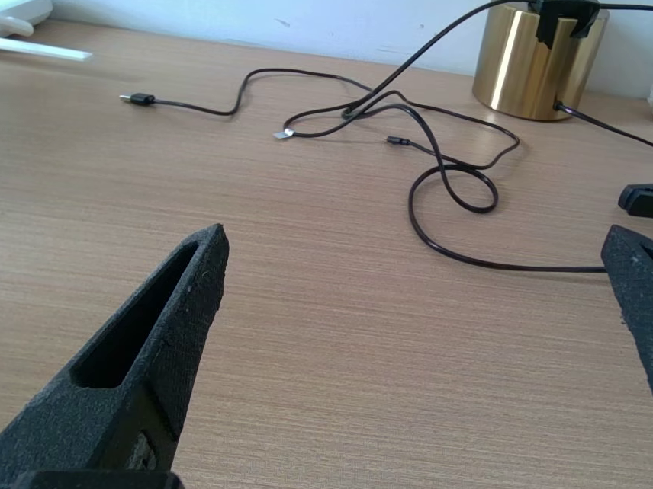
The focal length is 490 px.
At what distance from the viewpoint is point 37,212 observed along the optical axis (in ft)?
1.13

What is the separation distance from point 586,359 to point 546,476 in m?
0.08

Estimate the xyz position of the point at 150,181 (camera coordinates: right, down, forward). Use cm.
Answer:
(-12.9, -4.6, 37.8)

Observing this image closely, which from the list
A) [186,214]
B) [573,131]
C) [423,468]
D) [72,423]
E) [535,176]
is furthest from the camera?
[573,131]

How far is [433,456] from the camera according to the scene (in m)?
0.21

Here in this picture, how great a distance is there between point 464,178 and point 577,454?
0.797 ft

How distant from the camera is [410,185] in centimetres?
39.1

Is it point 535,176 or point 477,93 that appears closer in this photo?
point 535,176

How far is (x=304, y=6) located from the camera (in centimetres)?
57.9

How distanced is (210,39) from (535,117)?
1.308 feet

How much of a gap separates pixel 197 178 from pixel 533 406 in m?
0.28

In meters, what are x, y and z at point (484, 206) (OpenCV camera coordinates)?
(0.125, -0.030, 0.375)

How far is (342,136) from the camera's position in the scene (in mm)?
448

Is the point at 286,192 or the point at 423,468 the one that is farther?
the point at 286,192

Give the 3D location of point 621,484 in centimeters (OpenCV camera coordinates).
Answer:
(13.3, 10.9, 20.4)

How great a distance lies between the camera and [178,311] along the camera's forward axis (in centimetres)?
9.1

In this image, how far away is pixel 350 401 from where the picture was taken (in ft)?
0.78

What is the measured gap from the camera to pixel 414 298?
0.961 feet

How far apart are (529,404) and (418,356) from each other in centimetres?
6.1

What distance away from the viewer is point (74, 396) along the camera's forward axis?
0.241 ft

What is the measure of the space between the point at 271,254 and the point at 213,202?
7.0 cm

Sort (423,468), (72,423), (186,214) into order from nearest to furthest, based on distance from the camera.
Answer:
(72,423) < (423,468) < (186,214)
